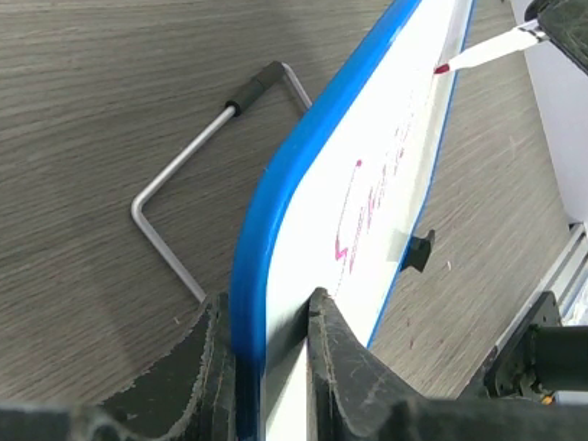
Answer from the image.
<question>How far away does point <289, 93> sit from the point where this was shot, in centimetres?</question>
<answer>approximately 35.8 centimetres</answer>
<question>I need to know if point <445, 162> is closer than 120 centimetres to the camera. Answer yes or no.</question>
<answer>yes</answer>
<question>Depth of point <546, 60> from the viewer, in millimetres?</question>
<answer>approximately 732 millimetres</answer>
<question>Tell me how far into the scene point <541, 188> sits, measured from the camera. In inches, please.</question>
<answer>approximately 27.5 inches</answer>
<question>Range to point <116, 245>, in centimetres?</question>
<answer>approximately 25.0 centimetres</answer>
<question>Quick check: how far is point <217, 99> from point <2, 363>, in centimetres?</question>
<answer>approximately 17.2 centimetres</answer>
